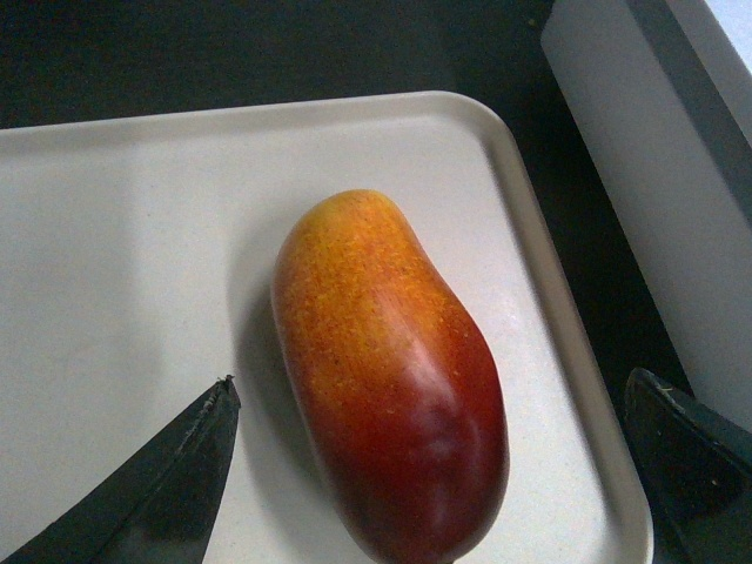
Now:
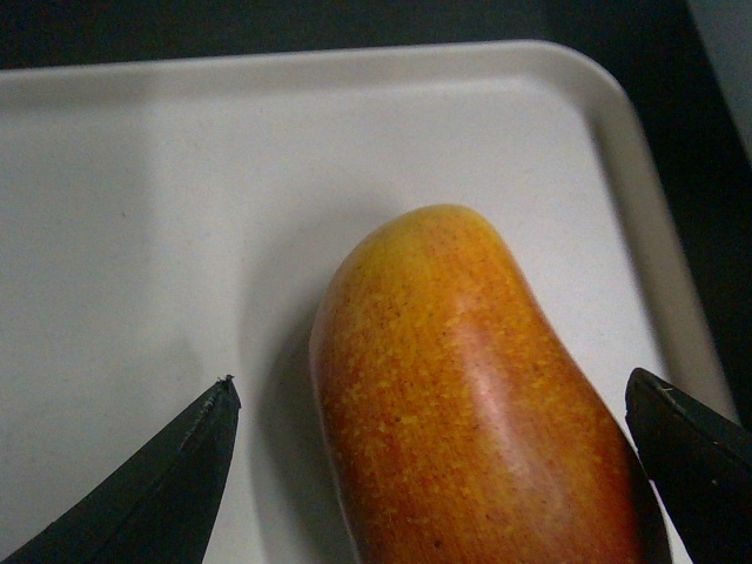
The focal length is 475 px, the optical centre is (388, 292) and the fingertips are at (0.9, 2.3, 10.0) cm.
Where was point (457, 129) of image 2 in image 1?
[385, 150]
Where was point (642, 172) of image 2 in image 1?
[517, 173]
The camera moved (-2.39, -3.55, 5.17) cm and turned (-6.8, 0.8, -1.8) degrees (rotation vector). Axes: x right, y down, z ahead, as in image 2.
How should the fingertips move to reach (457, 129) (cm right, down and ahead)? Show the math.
Match in image 1: (385, 150)
Lens distortion: small
Without the rotation = (385, 150) rotated by (6.8, -0.8, 1.8) degrees = (384, 86)
Disparity in x = 384 − 457 = -73 px
Pixels from centre = 384 − 388 = -4 px
Depth = (focal length × move right − pixels from centre × move ahead) ÷ disparity = (475 × (-2.39) − (-4) × 5.17) ÷ (-73) = (-1135.25 − (-20.68)) ÷ (-73) = -1114.57 ÷ (-73) = 15.3 cm
Right of the camera = (x − centre x) × depth ÷ focal length = (457 − 388) × 15.3 ÷ 475 = 2.2 cm
Down from the camera = (y − centre y) × depth ÷ focal length = (129 − 292) × 15.3 ÷ 475 = -5.3 cm
From the fingertips = (right, down, depth) − fingertips = (2.2, -5.3, 15.3) − (0.9, 2.3, 10.0) = (1.3, -7.6, 5.3) cm
Between the fingers? no
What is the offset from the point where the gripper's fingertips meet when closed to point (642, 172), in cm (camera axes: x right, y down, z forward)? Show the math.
Match in image 1: (517, 173)
Lens distortion: small
Without the rotation = (517, 173) rotated by (6.8, -0.8, 1.8) degrees = (519, 116)
Disparity in x = 519 − 642 = -123 px
Pixels from centre = 519 − 388 = 131 px
Depth = (focal length × move right − pixels from centre × move ahead) ÷ disparity = (475 × (-2.39) − 131 × 5.17) ÷ (-123) = (-1135.25 − 677.27) ÷ (-123) = -1812.52 ÷ (-123) = 14.7 cm
Right of the camera = (x − centre x) × depth ÷ focal length = (642 − 388) × 14.7 ÷ 475 = 7.9 cm
Down from the camera = (y − centre y) × depth ÷ focal length = (172 − 292) × 14.7 ÷ 475 = -3.7 cm
From the fingertips = (right, down, depth) − fingertips = (7.9, -3.7, 14.7) − (0.9, 2.3, 10.0) = (7.0, -6.0, 4.7) cm
Between the fingers? no
